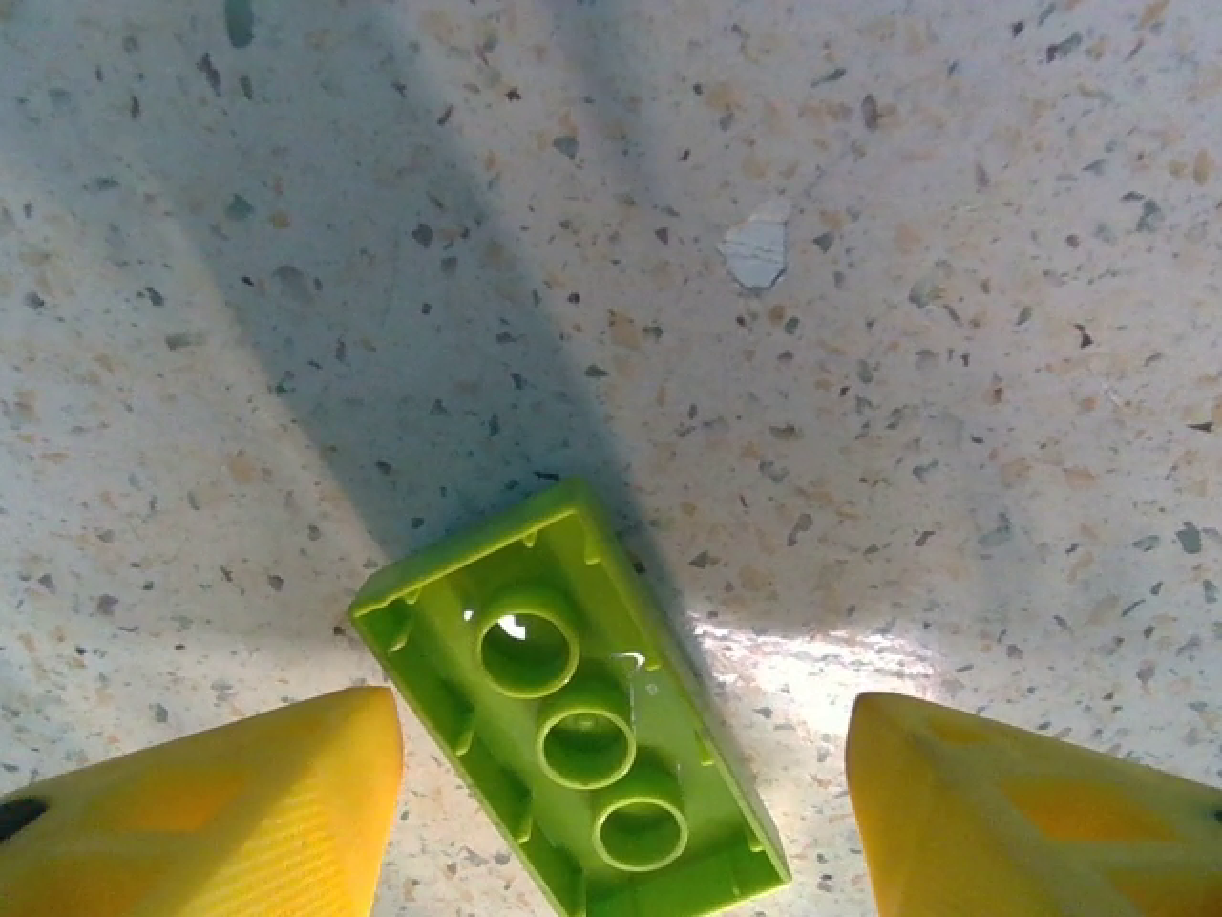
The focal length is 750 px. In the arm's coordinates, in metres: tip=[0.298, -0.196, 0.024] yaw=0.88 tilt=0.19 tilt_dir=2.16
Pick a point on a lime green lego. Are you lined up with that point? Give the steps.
Lime green lego: pixel (573, 717)
Going straight down, the gripper lands at: (620, 719)
Gap right in the picture ≈ -0.006 m
Gap up in the picture ≈ -0.002 m
Picture right, in the arm's axes = (cos(yaw), sin(yaw)) = (cos(0.88), sin(0.88)) = (0.637, 0.771)
Picture up, in the arm's axes = (-sin(yaw), cos(yaw)) = (-0.771, 0.637)
Move = gap right · picture right + gap up · picture up = -0.006 · (0.637, 0.771) + (-0.002) · (-0.771, 0.637) = (-0.002, -0.006) m
New position = tip + move = (0.298, -0.196) + (-0.002, -0.006) = (0.296, -0.202) m
Length of the move = √((-0.002)² + (-0.006)²) = 0.006 m
Lined up (within 0.02 m)? 0.006 < 0.02, so yes
